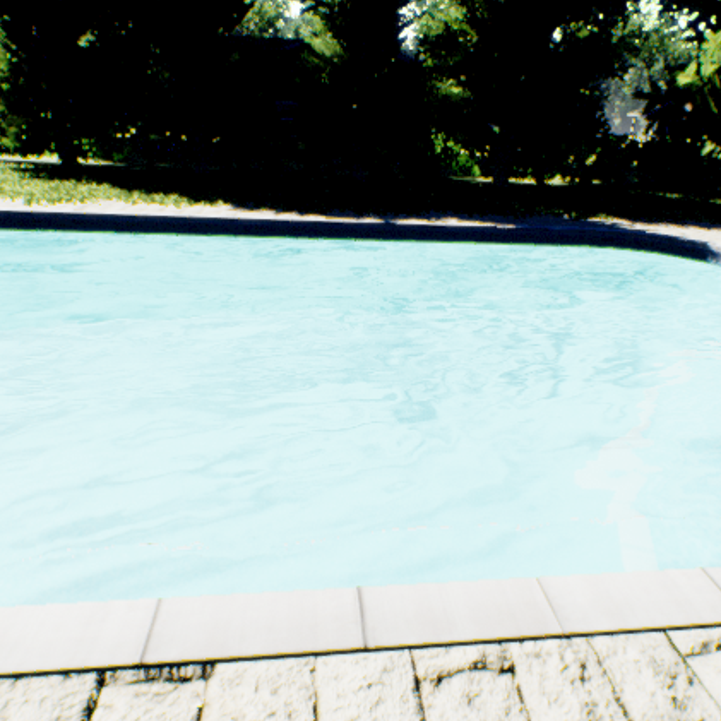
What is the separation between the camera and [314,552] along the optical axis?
600cm

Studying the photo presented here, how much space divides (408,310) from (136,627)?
10516mm

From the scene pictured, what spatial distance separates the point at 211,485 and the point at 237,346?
4.77 meters

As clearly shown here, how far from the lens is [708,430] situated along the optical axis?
24.6 feet

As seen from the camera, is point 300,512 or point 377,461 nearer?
point 300,512

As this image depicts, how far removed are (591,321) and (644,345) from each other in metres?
1.59

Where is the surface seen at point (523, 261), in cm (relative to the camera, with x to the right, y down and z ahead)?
(365, -222, 1208)

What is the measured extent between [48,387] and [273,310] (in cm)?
448

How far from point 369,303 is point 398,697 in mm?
10456

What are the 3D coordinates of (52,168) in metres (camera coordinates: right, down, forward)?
(-9.79, -6.13, 17.81)

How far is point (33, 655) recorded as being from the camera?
82.3 inches

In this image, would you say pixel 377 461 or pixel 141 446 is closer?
pixel 377 461

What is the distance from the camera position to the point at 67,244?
11.1 meters

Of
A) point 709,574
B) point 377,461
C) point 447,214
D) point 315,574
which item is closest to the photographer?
point 709,574

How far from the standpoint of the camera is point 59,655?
2.09 metres

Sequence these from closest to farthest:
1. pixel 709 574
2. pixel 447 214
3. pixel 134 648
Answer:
1. pixel 134 648
2. pixel 709 574
3. pixel 447 214

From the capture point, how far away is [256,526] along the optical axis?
21.0ft

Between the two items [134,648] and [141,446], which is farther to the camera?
[141,446]

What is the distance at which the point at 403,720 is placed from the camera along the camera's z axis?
1.94 meters

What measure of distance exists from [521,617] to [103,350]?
432 inches

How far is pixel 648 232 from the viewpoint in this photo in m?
12.2

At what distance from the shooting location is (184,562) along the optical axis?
591 centimetres

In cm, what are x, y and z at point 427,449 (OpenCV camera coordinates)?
(97, 127, 780)
